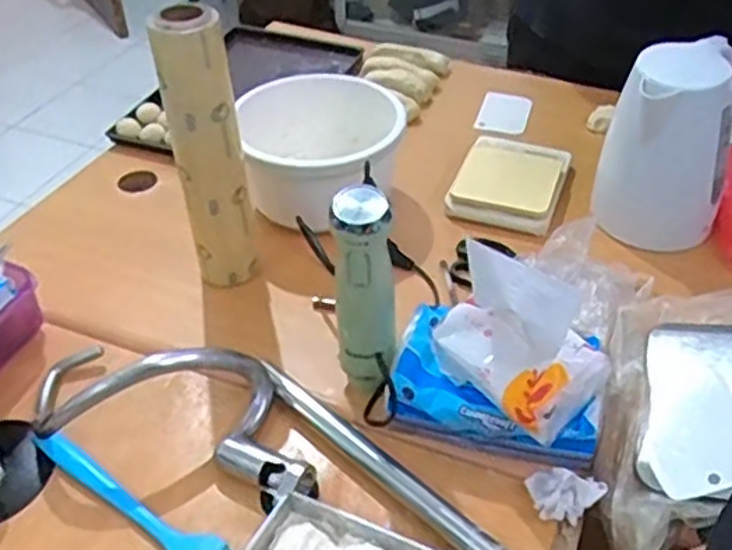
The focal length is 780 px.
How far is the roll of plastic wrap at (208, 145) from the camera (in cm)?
79.0
